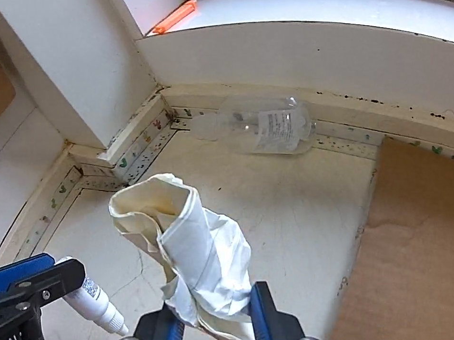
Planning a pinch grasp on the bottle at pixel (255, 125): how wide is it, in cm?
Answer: 5.3 cm
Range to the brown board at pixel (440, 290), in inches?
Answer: 5.9 in
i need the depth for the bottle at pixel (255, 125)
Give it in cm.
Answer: 26.9 cm
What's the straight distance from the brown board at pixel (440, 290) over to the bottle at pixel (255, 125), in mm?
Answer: 214 mm
